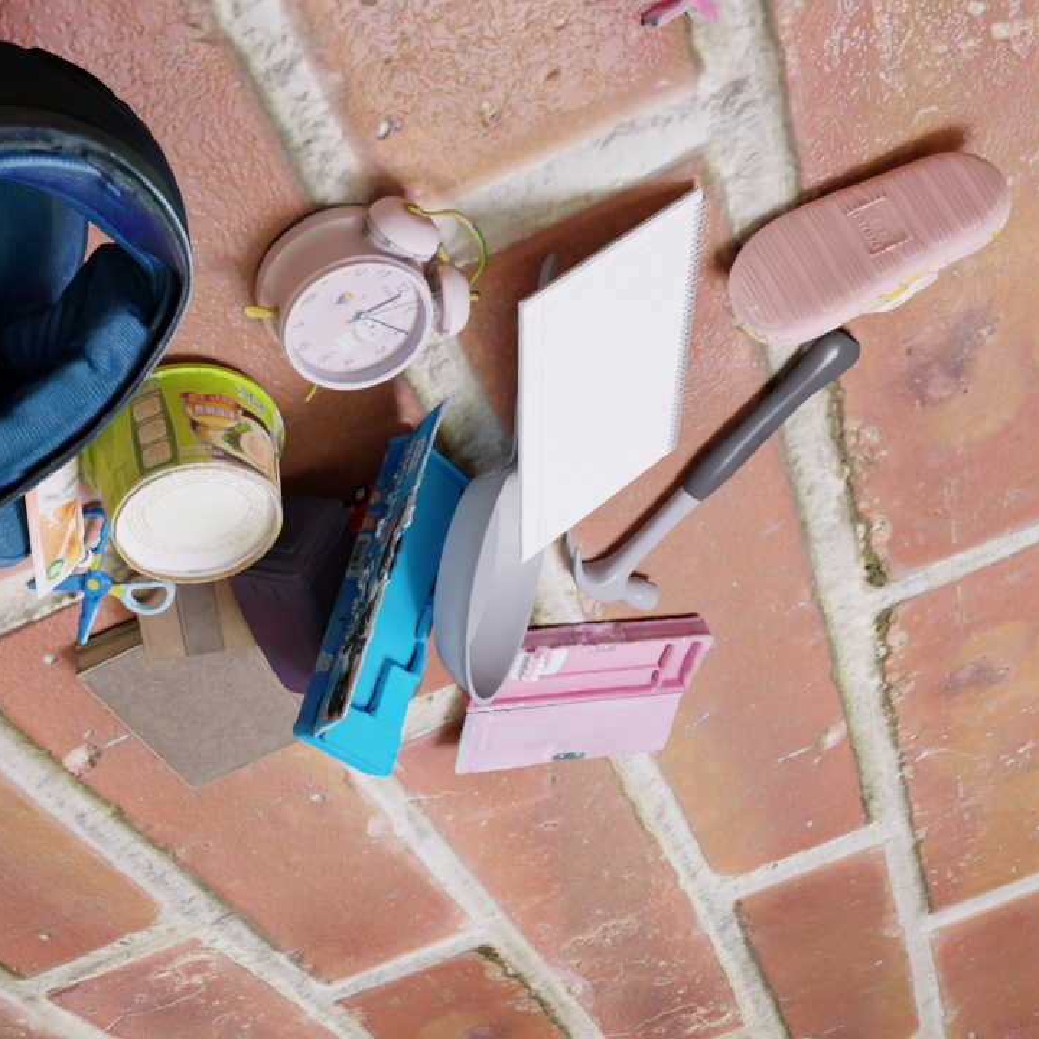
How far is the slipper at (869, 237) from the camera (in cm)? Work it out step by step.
Edges: (730, 302), (1009, 190)
Actual span across the view ~ 21.3 cm
Apparent span = sqrt((1009 - 730)**2 + (302 - 190)**2) = 301 px
Focal length ~ 1320 px
Distance = focal length * actual span / apparent span = 1320 * 21.3 / 301 = 93.4 cm
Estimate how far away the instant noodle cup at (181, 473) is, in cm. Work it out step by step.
Edges: (181, 363), (181, 584)
Actual span across the view ~ 15.5 cm
Apparent span = 584 - 363 = 221 px
Distance = focal length * actual span / apparent span = 1320 * 15.5 / 221 = 92.6 cm
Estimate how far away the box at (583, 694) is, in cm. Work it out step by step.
Edges: (455, 770), (705, 623)
Actual span across the view ~ 28.0 cm
Apparent span = sqrt((705 - 455)**2 + (770 - 623)**2) = 290 px
Distance = focal length * actual span / apparent span = 1320 * 28.0 / 290 = 127.4 cm
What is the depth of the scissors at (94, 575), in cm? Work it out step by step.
Edges: (82, 511), (172, 603)
Actual span across the view ~ 9.9 cm
Apparent span = sqrt((172 - 82)**2 + (603 - 511)**2) = 129 px
Distance = focal length * actual span / apparent span = 1320 * 9.9 / 129 = 101.3 cm
